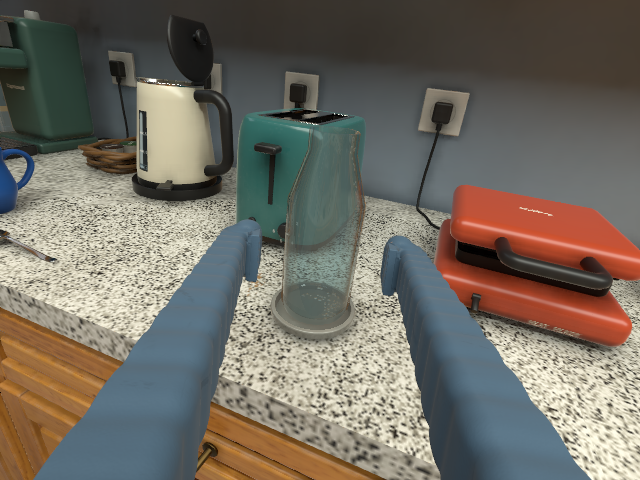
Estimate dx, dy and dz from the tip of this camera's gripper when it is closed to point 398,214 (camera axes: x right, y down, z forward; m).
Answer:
(0.168, -0.069, 0.445)

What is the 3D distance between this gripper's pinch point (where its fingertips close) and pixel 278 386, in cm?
12.5

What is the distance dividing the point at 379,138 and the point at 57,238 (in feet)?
2.070

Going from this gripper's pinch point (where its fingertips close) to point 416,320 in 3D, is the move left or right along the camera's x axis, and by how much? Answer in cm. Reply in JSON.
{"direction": "right", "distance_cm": 4.4}

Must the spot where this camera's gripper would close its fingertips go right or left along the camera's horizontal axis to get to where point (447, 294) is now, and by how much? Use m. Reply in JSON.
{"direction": "right", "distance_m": 0.064}

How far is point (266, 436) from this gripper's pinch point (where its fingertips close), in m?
0.187

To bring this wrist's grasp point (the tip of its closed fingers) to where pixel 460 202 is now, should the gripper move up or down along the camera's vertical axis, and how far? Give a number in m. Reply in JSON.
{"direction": "up", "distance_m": 0.066}

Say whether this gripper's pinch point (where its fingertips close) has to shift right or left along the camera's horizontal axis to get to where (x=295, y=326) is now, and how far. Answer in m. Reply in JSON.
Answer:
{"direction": "left", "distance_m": 0.028}

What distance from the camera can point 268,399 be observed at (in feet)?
0.997

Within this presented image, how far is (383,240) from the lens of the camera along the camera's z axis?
2.030 feet

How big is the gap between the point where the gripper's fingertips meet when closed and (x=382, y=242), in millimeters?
327

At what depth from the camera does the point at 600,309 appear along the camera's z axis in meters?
0.393

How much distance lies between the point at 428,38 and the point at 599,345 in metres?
0.597

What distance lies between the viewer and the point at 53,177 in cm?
73.3

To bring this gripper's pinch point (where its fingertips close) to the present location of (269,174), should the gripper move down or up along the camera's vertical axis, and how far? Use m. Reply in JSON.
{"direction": "up", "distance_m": 0.109}

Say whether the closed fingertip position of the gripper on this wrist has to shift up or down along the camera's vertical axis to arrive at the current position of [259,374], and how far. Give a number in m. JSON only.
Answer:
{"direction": "down", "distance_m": 0.111}

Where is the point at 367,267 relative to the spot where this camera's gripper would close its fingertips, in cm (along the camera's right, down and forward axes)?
(7.0, 2.8, 22.2)

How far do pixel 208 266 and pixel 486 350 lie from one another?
0.133m

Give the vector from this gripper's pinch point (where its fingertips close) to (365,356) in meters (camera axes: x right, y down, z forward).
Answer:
(0.045, 0.106, 0.054)

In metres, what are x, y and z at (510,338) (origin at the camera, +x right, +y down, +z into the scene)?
(0.225, 0.116, 0.407)
